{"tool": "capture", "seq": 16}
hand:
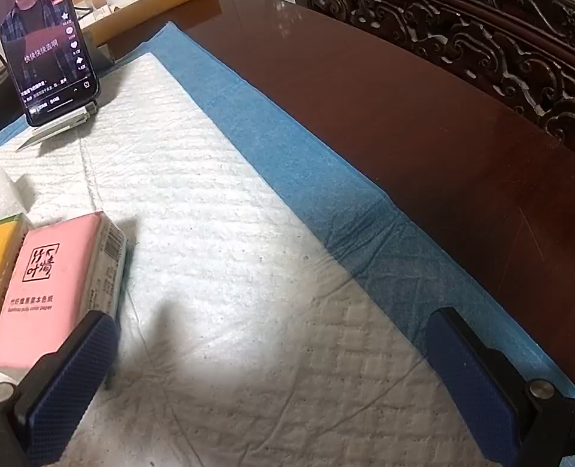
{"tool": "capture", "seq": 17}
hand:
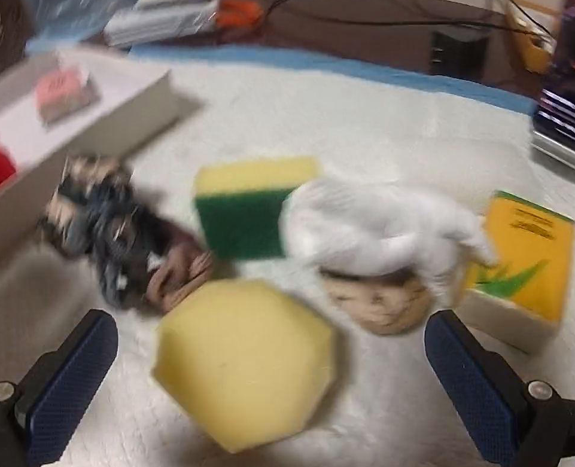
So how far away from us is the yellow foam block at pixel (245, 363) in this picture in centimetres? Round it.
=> 12 cm.
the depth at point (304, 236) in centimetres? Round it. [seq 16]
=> 15 cm.
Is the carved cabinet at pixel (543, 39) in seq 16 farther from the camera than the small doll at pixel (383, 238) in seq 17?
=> Yes.
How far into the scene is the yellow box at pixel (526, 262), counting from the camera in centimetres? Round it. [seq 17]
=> 14 cm.
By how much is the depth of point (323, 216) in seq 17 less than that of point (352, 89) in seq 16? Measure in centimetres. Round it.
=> 8 cm.
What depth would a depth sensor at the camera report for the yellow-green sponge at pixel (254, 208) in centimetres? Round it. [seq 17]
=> 16 cm.
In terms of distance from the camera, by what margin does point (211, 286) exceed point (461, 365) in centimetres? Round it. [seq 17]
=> 6 cm.
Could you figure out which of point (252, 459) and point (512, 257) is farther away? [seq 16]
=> Point (512, 257).
